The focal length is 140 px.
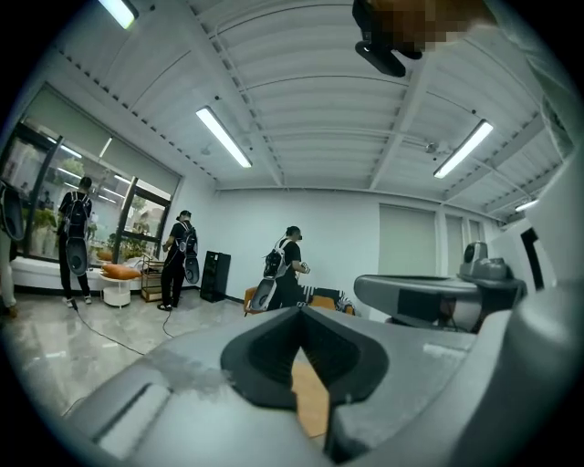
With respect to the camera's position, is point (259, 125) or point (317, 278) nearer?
point (259, 125)

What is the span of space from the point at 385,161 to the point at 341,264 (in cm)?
183.3

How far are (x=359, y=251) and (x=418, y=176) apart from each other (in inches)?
70.32

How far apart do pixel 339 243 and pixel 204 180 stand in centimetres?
342.1

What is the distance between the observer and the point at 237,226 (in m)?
2.96

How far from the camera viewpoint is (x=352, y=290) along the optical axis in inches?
91.03

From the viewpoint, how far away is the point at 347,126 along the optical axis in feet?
4.58

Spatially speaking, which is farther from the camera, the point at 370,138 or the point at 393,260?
the point at 393,260

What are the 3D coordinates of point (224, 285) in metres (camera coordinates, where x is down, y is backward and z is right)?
(1.046, -2.704, -1.579)

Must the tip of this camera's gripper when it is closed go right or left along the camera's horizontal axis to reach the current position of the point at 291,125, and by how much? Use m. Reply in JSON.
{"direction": "left", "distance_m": 0.085}

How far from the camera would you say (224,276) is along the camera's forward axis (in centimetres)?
269.8

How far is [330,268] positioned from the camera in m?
2.46

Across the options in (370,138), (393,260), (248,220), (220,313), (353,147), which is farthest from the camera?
(248,220)

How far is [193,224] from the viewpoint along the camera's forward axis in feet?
8.99

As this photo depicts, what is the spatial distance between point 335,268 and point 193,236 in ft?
8.05

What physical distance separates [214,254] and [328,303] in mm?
2292

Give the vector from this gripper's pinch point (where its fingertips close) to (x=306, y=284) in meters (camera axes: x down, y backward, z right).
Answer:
(0.810, -2.380, 0.155)

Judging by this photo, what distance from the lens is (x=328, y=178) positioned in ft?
8.54

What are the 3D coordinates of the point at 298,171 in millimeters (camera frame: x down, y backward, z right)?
(-1303, -2541, 29)

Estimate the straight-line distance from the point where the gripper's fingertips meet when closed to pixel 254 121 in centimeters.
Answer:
216.3

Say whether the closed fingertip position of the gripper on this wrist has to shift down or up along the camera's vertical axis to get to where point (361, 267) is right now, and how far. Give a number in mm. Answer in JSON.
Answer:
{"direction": "down", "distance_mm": 492}

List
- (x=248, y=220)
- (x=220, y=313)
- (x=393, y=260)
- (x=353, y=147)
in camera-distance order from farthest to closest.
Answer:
(x=248, y=220) > (x=393, y=260) > (x=220, y=313) > (x=353, y=147)

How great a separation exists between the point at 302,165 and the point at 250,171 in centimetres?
112.9

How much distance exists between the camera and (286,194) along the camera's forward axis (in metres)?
2.90

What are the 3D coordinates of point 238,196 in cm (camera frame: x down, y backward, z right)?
(-101.3, -311.4, -142.9)

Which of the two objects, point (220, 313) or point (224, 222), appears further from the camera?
point (224, 222)

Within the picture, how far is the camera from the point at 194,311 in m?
1.77
